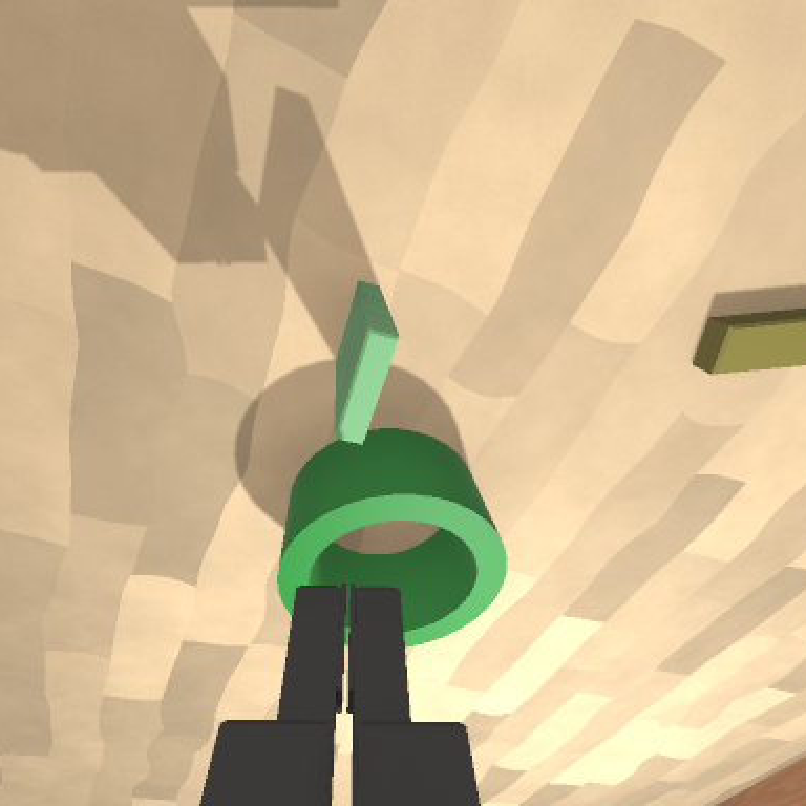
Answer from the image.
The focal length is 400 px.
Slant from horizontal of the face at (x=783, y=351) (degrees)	0
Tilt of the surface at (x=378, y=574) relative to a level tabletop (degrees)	90
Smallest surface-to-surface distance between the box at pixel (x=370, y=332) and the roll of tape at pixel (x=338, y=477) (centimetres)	3.5
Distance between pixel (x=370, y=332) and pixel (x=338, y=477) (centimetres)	8.4
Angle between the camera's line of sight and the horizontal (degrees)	60
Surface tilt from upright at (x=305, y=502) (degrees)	1
